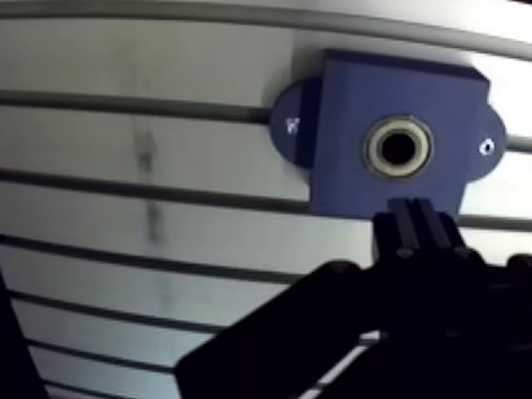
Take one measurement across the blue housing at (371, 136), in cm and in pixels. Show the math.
Real span ≈ 11.9 cm
Edges: (268, 126), (505, 150)
Span in the image = √((505 − 268)² + (150 − 126)²) = 238 px
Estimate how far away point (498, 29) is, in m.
0.224
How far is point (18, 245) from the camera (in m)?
0.283
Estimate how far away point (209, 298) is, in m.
0.297
